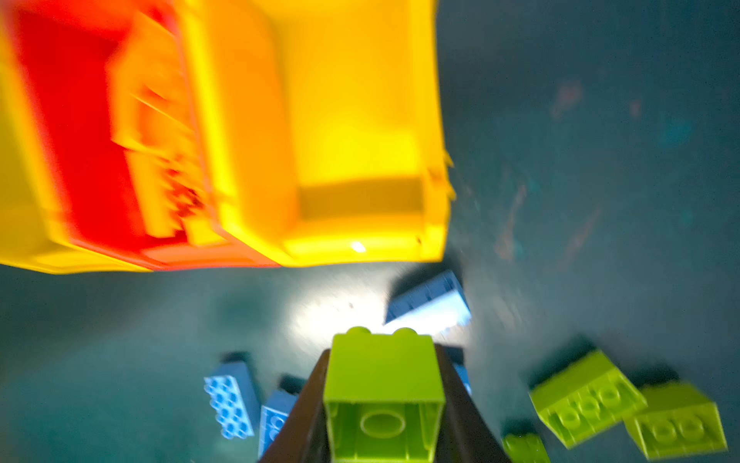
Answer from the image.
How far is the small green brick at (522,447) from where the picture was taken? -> 21.6 cm.
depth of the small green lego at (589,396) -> 18.9 cm.
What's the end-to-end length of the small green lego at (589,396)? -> 6.4 cm.
